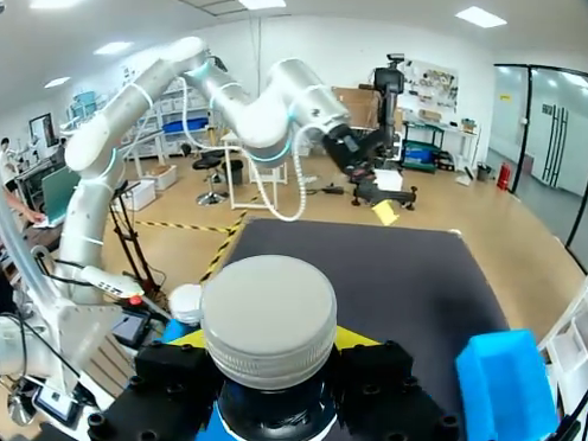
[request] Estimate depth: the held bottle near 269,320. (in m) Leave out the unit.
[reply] 0.07
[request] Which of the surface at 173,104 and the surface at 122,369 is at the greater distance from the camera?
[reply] surface at 173,104
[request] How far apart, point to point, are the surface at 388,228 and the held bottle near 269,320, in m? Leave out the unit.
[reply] 0.71
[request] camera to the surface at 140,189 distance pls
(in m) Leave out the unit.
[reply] 2.51
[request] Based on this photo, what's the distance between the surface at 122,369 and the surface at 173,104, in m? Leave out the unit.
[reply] 4.38
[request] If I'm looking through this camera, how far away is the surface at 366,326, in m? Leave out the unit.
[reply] 0.43
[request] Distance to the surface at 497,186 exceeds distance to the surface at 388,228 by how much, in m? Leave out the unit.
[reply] 2.51
